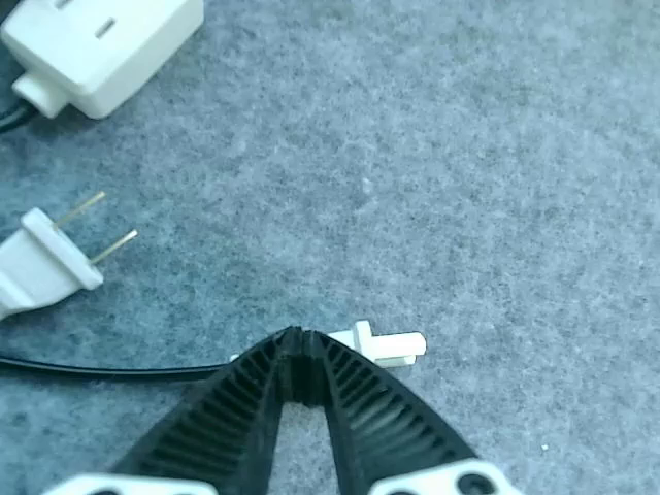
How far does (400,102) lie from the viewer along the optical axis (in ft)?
0.521

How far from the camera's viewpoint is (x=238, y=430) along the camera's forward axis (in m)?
0.089

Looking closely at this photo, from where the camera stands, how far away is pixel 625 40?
7.25 inches

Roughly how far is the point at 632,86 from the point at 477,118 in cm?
7.0

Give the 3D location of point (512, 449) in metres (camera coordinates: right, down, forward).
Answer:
(0.056, 0.067, 0.155)

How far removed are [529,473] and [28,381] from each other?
155mm

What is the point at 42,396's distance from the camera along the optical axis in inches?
4.96

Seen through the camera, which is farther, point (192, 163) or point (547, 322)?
point (547, 322)

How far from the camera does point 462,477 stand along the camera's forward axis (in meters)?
0.075

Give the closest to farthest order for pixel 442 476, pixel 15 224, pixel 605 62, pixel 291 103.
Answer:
pixel 442 476
pixel 15 224
pixel 291 103
pixel 605 62

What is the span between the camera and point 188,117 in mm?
143

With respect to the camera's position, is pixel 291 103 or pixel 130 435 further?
pixel 291 103

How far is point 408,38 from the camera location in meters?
0.162

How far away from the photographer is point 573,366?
16.4cm

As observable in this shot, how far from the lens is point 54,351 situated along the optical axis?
0.128 meters

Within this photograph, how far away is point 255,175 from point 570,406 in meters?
0.133

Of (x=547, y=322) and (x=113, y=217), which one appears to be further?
(x=547, y=322)

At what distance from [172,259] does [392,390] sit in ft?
0.252

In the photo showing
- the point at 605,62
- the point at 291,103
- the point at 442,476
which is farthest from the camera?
the point at 605,62

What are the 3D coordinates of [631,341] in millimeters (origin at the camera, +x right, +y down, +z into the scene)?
(106, 34, 171)

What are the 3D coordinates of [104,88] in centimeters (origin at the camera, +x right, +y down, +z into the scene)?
(-6.7, -4.5, 13.2)

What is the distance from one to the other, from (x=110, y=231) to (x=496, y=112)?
0.133 meters

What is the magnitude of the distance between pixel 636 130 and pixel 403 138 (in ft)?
0.317
